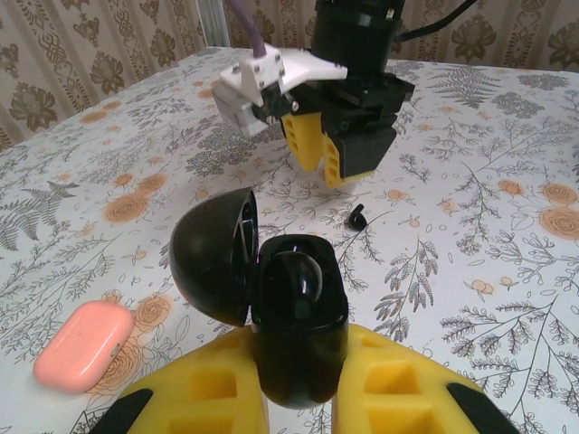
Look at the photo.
Find the difference in distance from the camera, the surface at 529,250 versus the open black charging case near 294,312. Give it in mm.
Answer:
203
Work out how far the surface at 469,372 is from the loose black earbud near 356,217. Give it in mm.
Answer:
143
In three-dimensional space, how far apart are the pink case near 83,344 and the open black charging case near 294,312? Give it in mm.
Answer:
213
Length of the straight line joining the surface at 167,127 and the surface at 372,316? Give it in mm.
Answer:
385
